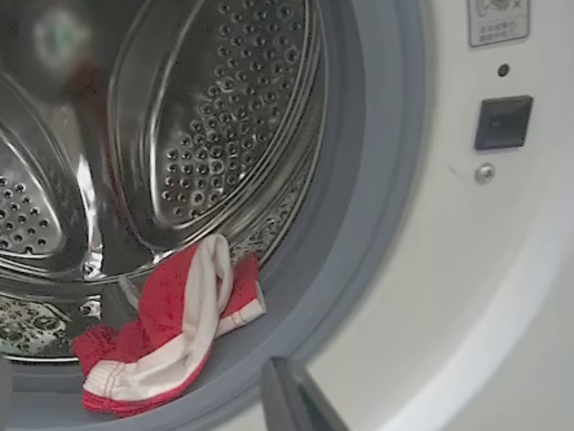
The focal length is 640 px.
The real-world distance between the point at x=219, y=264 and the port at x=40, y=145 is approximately 0.298 metres.
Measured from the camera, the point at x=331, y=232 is 0.295 metres away.
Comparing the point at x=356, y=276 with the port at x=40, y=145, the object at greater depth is the port at x=40, y=145.
